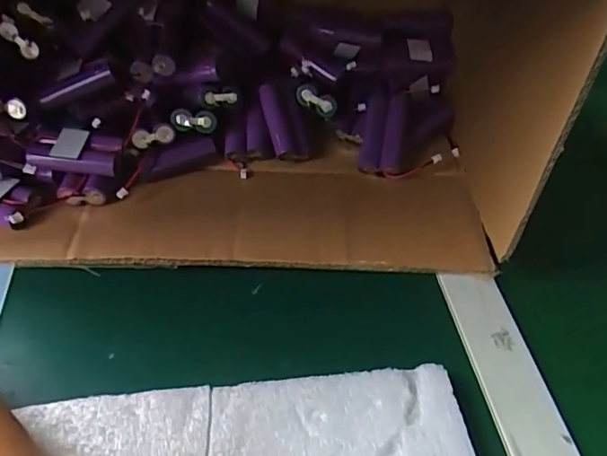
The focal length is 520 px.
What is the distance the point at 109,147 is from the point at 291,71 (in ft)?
0.563

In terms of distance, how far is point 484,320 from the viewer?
1.164ft

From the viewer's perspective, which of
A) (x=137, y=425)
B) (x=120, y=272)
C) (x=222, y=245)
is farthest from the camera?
(x=222, y=245)

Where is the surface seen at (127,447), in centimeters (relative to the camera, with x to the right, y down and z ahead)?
(-9.3, 11.6, 27.6)

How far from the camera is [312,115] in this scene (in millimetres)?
449

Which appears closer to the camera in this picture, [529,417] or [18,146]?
[529,417]

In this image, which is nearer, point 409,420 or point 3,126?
point 409,420

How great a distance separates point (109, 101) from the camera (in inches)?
16.85

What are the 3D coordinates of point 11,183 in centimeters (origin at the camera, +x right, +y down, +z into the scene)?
(-21.6, -3.3, 38.6)

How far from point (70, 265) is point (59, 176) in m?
0.076

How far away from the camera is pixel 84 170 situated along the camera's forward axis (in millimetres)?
391

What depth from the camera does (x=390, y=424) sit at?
29.1 cm

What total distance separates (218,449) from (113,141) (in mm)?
241

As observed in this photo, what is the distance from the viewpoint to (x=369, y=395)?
0.997 feet

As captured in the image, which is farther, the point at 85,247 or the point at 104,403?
the point at 85,247

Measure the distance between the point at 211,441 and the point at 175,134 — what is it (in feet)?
0.783

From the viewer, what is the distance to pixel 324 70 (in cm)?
44.2

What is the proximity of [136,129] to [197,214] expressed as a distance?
0.267ft

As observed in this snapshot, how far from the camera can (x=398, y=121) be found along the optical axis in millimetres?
463

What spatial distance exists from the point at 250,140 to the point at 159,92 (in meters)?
0.083

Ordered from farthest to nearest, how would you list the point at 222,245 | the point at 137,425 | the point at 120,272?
1. the point at 222,245
2. the point at 120,272
3. the point at 137,425

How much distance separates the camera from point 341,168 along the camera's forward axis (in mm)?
449

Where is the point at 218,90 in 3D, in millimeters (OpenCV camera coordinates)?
(-68, -110, 416)
